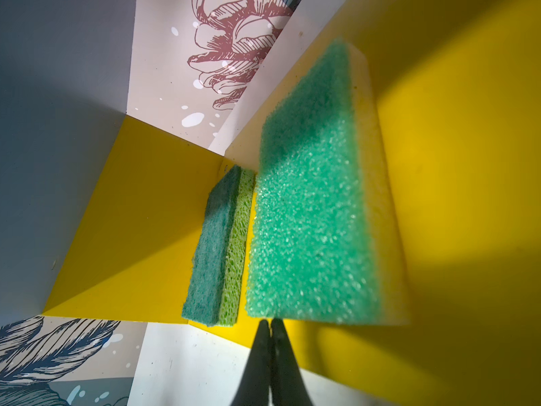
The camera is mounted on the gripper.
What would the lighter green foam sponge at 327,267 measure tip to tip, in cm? Roughly 10.8cm at its longest.
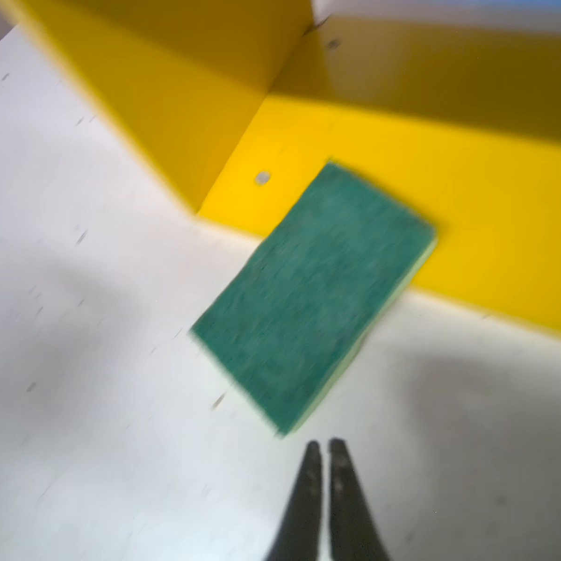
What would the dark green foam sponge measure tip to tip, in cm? Roughly 11.3cm at its longest.
